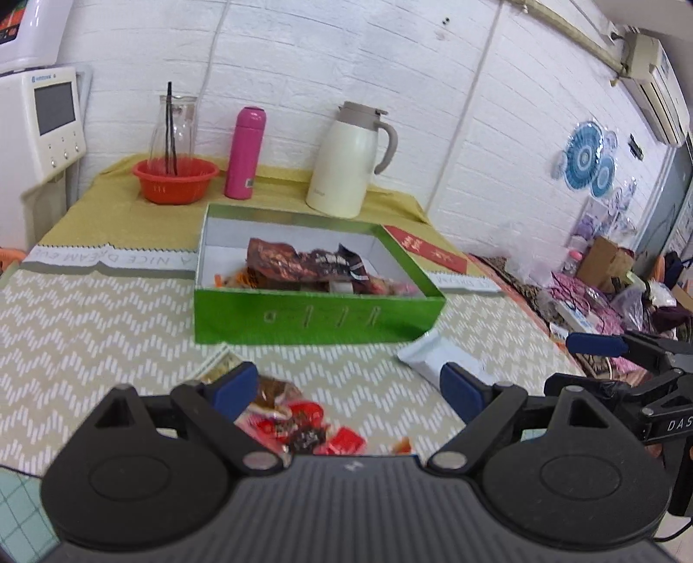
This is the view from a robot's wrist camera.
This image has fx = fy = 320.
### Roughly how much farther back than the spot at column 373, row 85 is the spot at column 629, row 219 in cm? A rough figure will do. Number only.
74

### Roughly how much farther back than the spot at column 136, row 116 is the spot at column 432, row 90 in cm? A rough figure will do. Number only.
21

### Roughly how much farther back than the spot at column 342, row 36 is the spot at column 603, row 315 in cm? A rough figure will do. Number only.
44

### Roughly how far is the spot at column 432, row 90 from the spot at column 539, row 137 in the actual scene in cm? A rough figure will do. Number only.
48

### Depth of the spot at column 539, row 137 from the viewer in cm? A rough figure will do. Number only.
91

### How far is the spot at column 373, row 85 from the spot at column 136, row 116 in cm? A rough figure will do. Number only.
57

